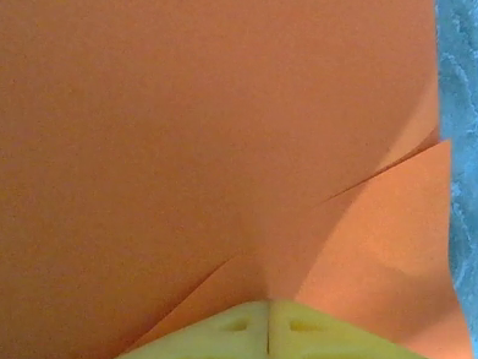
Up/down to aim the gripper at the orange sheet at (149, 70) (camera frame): Up.
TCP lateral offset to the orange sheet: Left: 0.017 m.
